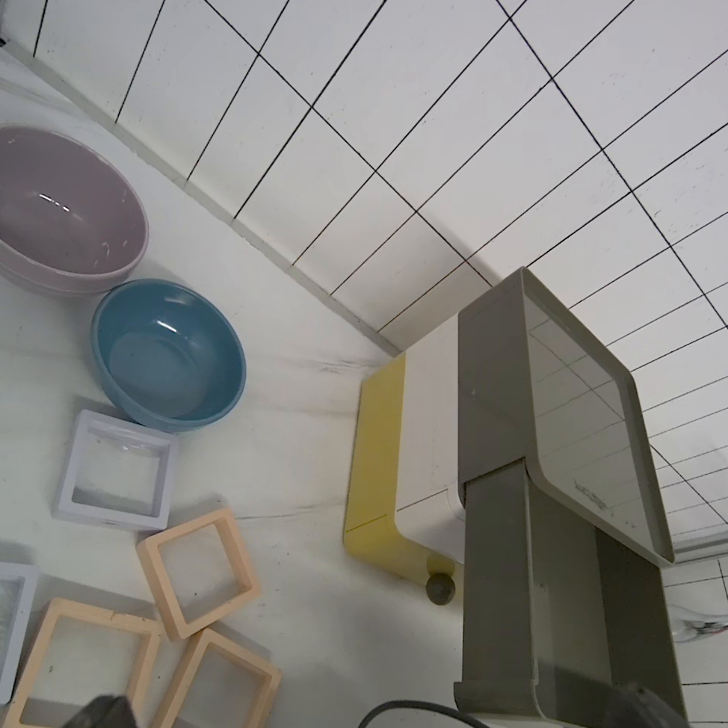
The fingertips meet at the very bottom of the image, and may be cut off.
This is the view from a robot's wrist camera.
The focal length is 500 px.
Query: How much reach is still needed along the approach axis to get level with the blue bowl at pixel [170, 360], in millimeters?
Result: 339 mm ahead.
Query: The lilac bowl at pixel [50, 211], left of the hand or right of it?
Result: Left, as far as I can tell.
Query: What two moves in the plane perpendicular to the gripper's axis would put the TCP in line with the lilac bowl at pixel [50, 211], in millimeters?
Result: The gripper should go 237 mm left and 51 mm up.
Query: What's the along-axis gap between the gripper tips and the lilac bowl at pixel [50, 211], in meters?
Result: It's 0.360 m.
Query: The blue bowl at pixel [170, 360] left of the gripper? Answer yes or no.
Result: Yes.
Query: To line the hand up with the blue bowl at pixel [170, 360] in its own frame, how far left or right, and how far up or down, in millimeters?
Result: The sideways and vertical offset from the gripper's axis to the blue bowl at pixel [170, 360] is 154 mm left and 57 mm down.
